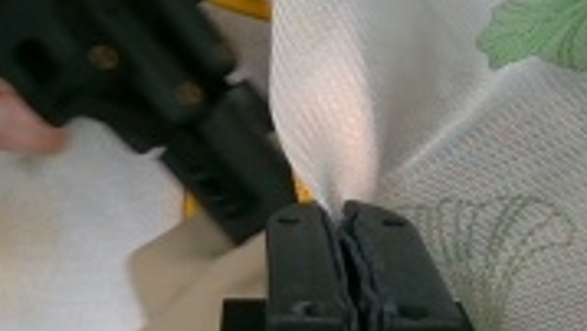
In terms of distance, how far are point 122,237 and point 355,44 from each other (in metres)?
0.100

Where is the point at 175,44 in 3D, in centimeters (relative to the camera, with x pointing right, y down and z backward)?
(-2.9, -2.9, -17.3)

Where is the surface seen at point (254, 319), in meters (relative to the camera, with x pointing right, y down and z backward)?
(-0.005, 0.020, -0.091)

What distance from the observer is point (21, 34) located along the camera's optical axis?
0.141 metres

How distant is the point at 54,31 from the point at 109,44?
0.013m

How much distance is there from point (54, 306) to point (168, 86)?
98 millimetres

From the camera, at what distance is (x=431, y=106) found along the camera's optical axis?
18.4 cm

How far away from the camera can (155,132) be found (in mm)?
168

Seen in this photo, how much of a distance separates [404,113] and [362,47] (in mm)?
20

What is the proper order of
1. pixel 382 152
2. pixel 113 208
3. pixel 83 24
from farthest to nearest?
pixel 113 208
pixel 382 152
pixel 83 24

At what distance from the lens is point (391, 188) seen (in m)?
0.173

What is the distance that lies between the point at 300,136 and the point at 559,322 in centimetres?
7.4

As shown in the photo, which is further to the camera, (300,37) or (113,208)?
(113,208)

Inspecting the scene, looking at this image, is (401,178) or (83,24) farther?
(401,178)

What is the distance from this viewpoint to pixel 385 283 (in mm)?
87

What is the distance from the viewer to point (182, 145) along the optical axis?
0.559 ft

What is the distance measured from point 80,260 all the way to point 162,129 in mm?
77

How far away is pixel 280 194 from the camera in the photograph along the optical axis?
173 millimetres

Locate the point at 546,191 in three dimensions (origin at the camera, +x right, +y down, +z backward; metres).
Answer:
(0.061, 0.007, -0.176)

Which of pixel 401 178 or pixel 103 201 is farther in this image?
pixel 103 201

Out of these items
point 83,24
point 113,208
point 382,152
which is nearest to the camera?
point 83,24

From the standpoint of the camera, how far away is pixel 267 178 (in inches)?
6.76

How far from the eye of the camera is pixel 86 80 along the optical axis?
0.149 m
